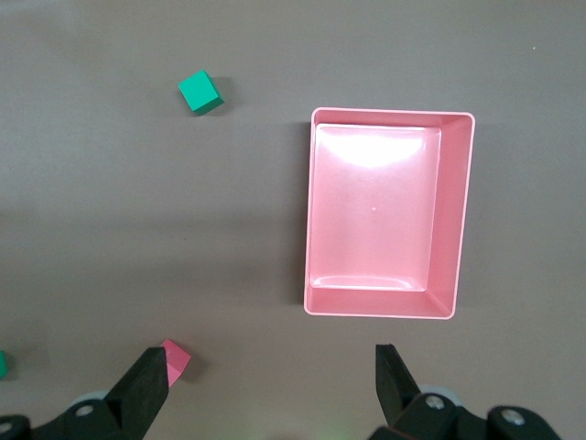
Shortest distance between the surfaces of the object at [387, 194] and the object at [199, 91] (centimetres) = 15
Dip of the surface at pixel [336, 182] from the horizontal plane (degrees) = 1
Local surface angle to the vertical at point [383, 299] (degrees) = 6
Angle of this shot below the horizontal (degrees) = 81
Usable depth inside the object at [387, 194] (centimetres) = 9
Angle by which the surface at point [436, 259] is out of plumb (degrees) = 5
